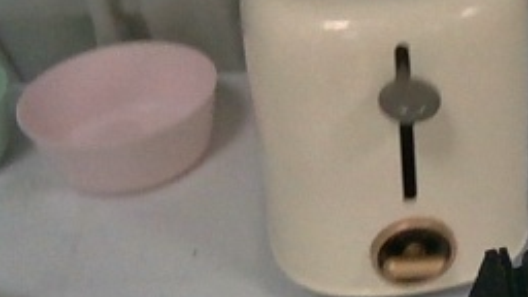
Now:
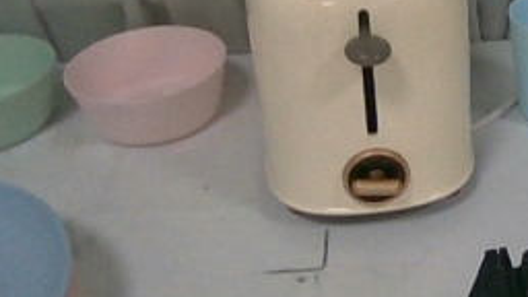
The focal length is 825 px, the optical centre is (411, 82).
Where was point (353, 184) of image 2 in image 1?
[385, 262]
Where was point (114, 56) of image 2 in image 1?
[81, 80]
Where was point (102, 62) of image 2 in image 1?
[64, 91]
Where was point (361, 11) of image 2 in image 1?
[399, 46]
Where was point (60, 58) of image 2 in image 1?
[17, 78]
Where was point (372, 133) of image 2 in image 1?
[409, 198]
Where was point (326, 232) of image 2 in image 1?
out of view
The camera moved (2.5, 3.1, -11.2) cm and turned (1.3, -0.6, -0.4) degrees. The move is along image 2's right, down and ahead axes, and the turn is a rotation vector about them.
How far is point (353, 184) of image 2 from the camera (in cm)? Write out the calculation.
In image 1: (385, 262)
Lens distortion: small
Without the rotation = (385, 262) rotated by (-1.3, 0.6, 0.4) degrees = (392, 281)
Shift in y = 281 - 184 = 97 px
Pixels from centre = 281 - 82 = 199 px
Depth = (focal length × move down - pixels from centre × move ahead) / shift = (825 × 3.1 - 199 × (-11.2)) / 97 = (2557.5 - (-2228.8)) / 97 = 4786.3 / 97 = 49.3 cm
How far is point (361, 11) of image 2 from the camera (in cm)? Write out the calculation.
In image 1: (399, 46)
Lens distortion: small
Without the rotation = (399, 46) rotated by (-1.3, 0.6, 0.4) degrees = (408, 65)
Shift in y = 65 - 11 = 54 px
Pixels from centre = 65 - 82 = -17 px
Depth = (focal length × move down - pixels from centre × move ahead) / shift = (825 × 3.1 - (-17) × (-11.2)) / 54 = (2557.5 - 190.4) / 54 = 2367.1 / 54 = 43.8 cm
